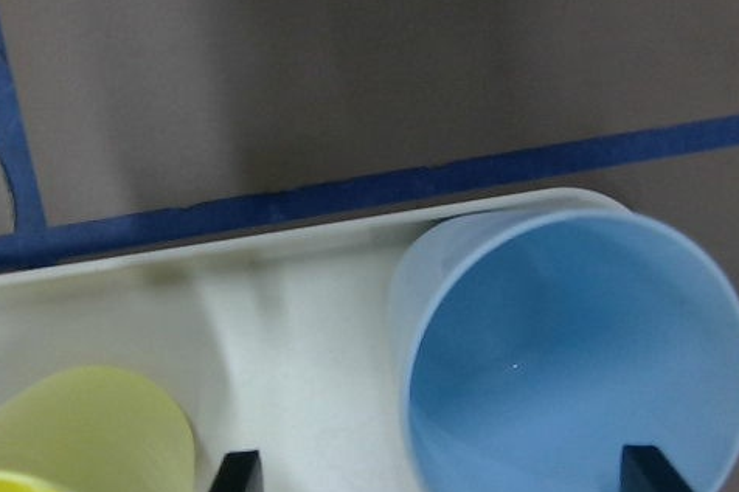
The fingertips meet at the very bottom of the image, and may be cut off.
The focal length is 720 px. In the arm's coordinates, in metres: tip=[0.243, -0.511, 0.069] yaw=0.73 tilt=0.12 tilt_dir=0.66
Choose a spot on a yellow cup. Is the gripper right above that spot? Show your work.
Yellow cup: at (36, 478)
Spot straight below the gripper: (398, 372)
Gap right in the picture ≈ -0.081 m
Gap up in the picture ≈ 0.012 m, after correcting for the viewing angle (in raw pixels, the point is below the landing spot)
Picture right, in the arm's axes = (cos(yaw), sin(yaw)) = (cos(0.73), sin(0.73)) = (0.745, 0.667)
Picture up, in the arm's axes = (-sin(yaw), cos(yaw)) = (-0.667, 0.745)
Move = gap right * picture right + gap up * picture up = -0.081 * (0.745, 0.667) + 0.012 * (-0.667, 0.745) = (-0.068, -0.045) m
Goal = tip + move = (0.243, -0.511) + (-0.068, -0.045) = (0.175, -0.556) m
Distance to move = sqrt((-0.068)^2 + (-0.045)^2) = 0.082 m
Lined up (within 0.02 m)? 0.082 >= 0.02, so no
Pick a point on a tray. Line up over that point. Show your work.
Tray: at (301, 309)
Spot straight below the gripper: (398, 372)
Gap right in the picture ≈ -0.030 m
Gap up in the picture ≈ 0.022 m
Picture right, in the arm's axes = (cos(yaw), sin(yaw)) = (cos(0.73), sin(0.73)) = (0.745, 0.667)
Picture up, in the arm's axes = (-sin(yaw), cos(yaw)) = (-0.667, 0.745)
Move = gap right * picture right + gap up * picture up = -0.030 * (0.745, 0.667) + 0.022 * (-0.667, 0.745) = (-0.037, -0.004) m
Goal = tip + move = (0.243, -0.511) + (-0.037, -0.004) = (0.206, -0.515) m
Distance to move = sqrt((-0.037)^2 + (-0.004)^2) = 0.037 m
Lined up before moving (within 0.02 m)? 0.037 >= 0.02, so no
